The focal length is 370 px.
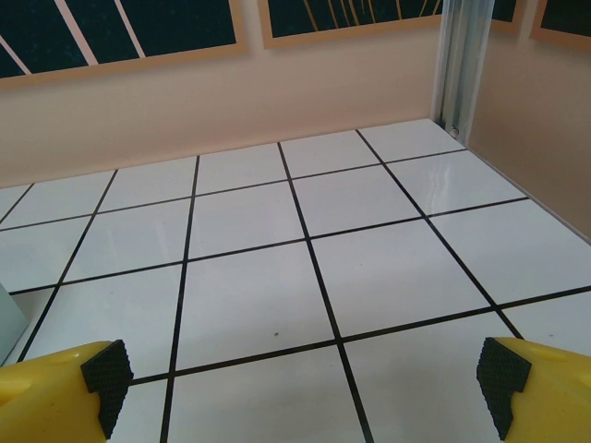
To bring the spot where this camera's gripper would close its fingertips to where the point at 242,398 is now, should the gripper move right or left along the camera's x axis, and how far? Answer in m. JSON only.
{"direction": "left", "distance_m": 0.030}

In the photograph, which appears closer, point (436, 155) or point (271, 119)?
point (436, 155)

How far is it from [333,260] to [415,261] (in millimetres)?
59

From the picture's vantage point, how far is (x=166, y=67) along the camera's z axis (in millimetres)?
423

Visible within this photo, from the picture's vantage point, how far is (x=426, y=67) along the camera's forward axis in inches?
18.55

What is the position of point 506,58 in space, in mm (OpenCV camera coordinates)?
(233, -184, 398)

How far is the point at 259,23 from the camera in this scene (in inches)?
16.27

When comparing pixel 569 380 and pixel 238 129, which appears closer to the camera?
pixel 569 380

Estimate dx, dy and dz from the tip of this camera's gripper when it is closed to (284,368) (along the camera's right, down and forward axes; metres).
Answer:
(-0.008, 0.047, 0.114)

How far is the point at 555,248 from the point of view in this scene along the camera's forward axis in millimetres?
259

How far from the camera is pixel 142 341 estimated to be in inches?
9.11

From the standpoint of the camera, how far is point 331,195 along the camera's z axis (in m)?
0.346

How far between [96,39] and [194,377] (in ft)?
1.255

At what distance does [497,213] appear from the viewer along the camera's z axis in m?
0.298

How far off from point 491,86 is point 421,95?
8.8 centimetres

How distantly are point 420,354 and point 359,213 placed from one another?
0.141 m

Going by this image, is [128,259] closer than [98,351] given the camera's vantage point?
No

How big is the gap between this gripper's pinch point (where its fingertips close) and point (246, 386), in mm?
124

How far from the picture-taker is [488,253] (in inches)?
10.34

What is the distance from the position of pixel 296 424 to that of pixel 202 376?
61mm

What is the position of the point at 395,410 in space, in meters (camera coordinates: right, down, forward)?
(0.050, 0.093, 0.182)

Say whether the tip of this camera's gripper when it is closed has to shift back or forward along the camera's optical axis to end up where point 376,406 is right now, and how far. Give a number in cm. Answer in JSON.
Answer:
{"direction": "forward", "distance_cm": 9.1}

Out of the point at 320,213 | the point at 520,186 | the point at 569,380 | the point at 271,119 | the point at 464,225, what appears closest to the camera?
the point at 569,380

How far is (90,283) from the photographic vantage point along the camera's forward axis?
281 millimetres

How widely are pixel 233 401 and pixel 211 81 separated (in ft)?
1.209

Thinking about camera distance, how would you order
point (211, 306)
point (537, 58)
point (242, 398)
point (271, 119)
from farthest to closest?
point (271, 119) → point (537, 58) → point (211, 306) → point (242, 398)

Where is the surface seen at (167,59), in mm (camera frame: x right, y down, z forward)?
(-147, -192, 418)
